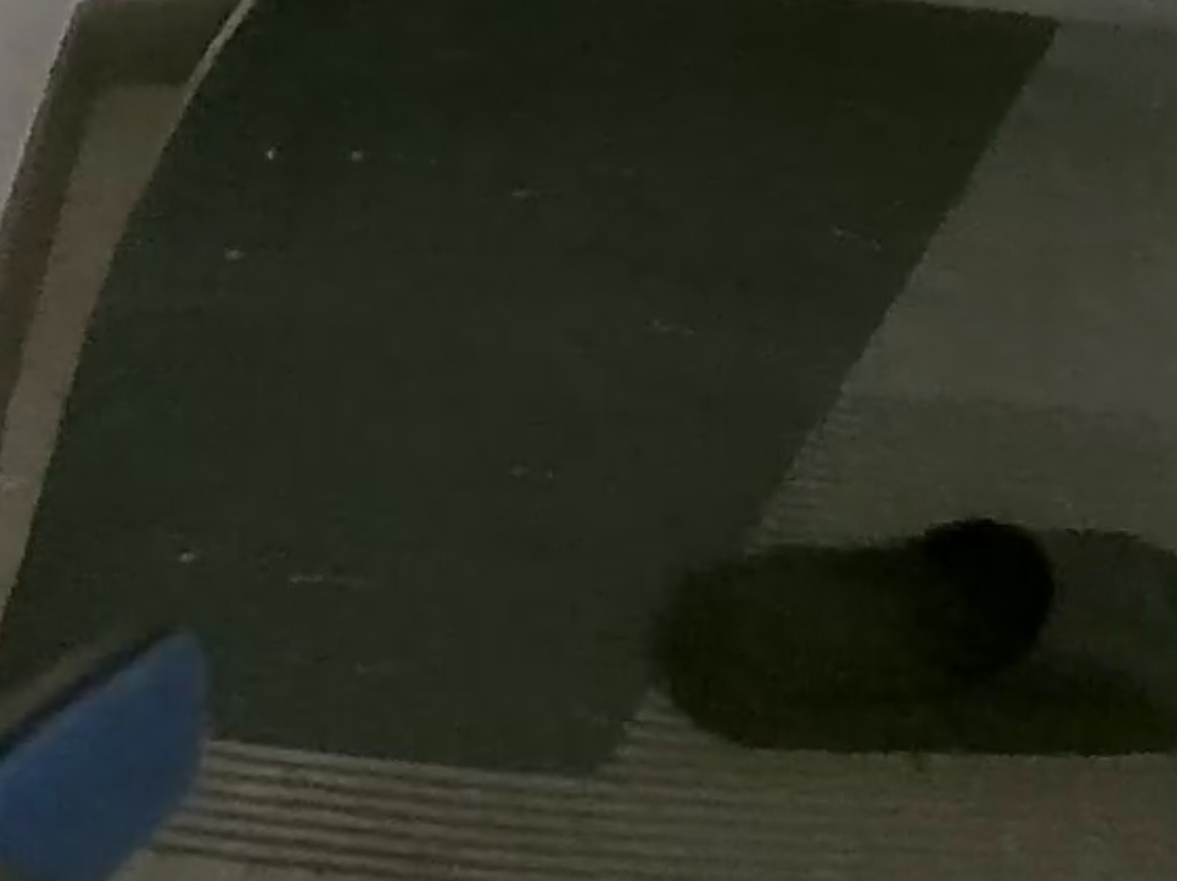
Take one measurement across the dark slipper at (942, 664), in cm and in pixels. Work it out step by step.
Real size ≈ 10.9 cm
Edges: (941, 752), (944, 528)
Size in the image = sqrt((944 - 941)^2 + (752 - 528)^2) = 224 px
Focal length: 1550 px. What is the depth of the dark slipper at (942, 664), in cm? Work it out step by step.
Depth = focal length * real size / size in the image = 1550 * 10.9 / 224 = 75.4 cm
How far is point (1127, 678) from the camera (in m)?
0.707
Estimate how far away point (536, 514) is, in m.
0.755
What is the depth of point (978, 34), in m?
1.111
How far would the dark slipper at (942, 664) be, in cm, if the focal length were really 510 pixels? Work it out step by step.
Depth = focal length * real size / size in the image = 510 * 10.9 / 224 = 24.8 cm
